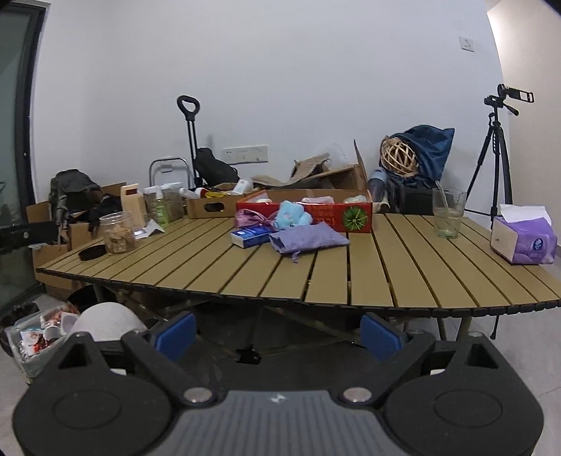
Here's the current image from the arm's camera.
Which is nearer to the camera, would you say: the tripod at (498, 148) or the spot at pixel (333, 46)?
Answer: Looks like the tripod at (498, 148).
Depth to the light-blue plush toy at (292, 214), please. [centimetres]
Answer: It's about 57.0 centimetres away.
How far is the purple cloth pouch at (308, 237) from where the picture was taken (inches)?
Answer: Close to 19.8 inches.
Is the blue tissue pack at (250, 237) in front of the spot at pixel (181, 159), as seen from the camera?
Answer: yes
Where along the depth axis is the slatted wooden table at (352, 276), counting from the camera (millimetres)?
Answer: It's roughly 391 millimetres from the lens.
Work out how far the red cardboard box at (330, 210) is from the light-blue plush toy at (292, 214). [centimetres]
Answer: Estimated: 9.3 centimetres.
